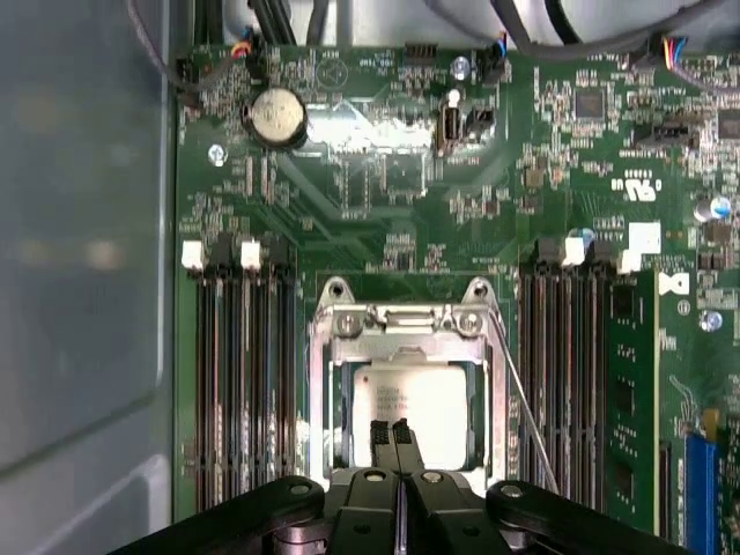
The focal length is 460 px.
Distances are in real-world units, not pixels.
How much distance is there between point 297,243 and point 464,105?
0.285ft

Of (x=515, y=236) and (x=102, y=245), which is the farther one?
(x=515, y=236)

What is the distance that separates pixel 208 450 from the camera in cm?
17.8

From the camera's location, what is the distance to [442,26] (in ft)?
0.646

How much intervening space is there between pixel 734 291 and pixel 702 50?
0.107m

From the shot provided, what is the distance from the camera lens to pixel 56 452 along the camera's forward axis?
11.4cm

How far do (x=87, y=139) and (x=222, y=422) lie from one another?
109mm

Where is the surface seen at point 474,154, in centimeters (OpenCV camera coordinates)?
(4.3, -5.3, 18.4)

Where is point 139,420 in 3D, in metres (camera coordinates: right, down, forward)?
(-0.079, 0.046, 0.157)

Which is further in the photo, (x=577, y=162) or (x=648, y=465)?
(x=577, y=162)

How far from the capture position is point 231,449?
178 millimetres

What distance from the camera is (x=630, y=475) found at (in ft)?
0.535

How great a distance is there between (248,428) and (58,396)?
0.076 meters

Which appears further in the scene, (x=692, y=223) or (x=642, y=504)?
(x=692, y=223)

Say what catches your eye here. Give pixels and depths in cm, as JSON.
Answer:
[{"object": "thin metal lever", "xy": [520, 393], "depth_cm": 18.0}, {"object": "square socket", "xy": [405, 337], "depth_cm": 17.5}, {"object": "round silver coin battery", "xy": [275, 115], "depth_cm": 17.6}, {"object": "cpu", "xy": [414, 405], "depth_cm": 17.3}, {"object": "green motherboard", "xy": [382, 197], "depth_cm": 18.3}]

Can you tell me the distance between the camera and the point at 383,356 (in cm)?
17.5

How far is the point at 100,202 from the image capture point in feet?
0.439

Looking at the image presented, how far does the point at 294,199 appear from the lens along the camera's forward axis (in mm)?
182
